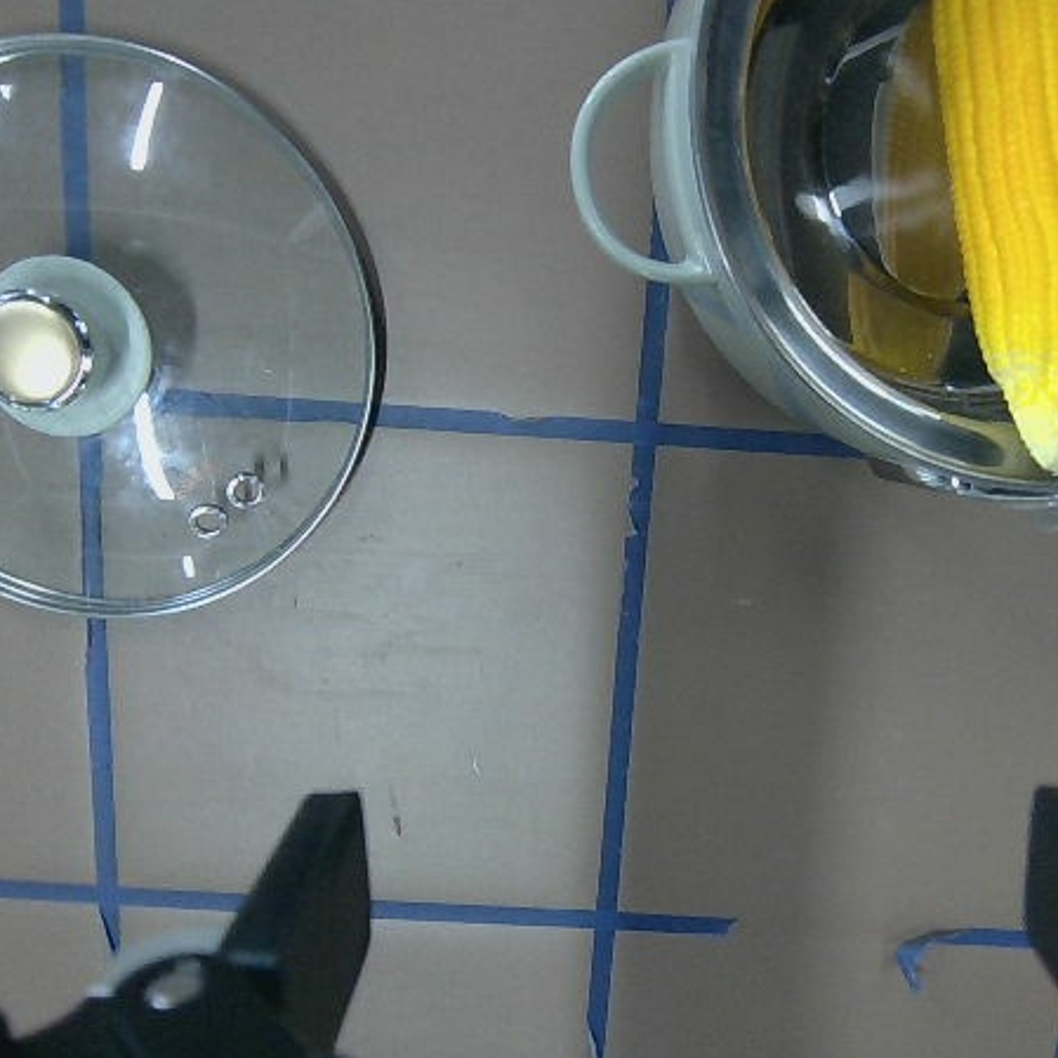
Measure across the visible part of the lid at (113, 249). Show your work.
Actual size ≈ 23.6 cm
Edges: (113, 41), (113, 616)
Size in pixels = 616 - 41 = 575 px
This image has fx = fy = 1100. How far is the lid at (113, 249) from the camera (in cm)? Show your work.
Distance = focal length × actual size / size in pixels = 1100 × 23.6 / 575 = 45.1 cm
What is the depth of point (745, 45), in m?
0.322
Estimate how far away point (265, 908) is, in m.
0.114
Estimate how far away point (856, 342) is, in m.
0.425
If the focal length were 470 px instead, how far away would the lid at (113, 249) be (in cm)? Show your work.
Distance = focal length × actual size / size in pixels = 470 × 23.6 / 575 = 19.3 cm
